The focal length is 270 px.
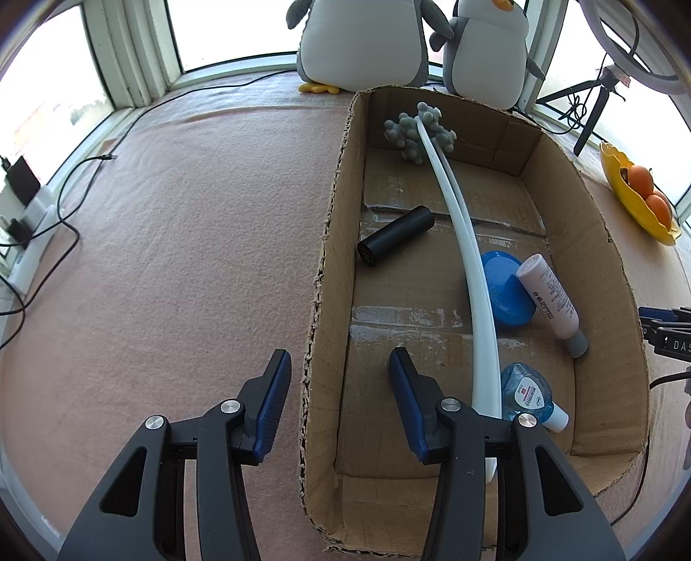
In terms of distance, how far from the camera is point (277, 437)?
0.114 meters

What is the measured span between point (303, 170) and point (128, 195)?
187 mm

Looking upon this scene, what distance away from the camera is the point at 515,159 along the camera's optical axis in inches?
7.33

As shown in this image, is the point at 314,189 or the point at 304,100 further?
the point at 304,100

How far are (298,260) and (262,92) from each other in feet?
0.989

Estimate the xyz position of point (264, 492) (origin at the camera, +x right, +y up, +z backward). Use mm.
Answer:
(-38, -102, -100)

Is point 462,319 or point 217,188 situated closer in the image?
point 462,319

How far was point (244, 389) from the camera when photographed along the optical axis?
8.6cm

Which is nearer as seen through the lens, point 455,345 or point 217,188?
point 455,345

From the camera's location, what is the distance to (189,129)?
9.71 inches

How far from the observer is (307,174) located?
0.643 ft

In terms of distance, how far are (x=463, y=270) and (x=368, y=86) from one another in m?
0.275

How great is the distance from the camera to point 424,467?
104mm

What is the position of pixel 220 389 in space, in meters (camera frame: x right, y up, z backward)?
(-0.064, -0.054, -0.124)

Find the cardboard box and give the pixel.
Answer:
(328, 268)

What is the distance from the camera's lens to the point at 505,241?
16.5 centimetres

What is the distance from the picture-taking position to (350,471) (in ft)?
0.340

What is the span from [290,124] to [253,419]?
0.874 feet
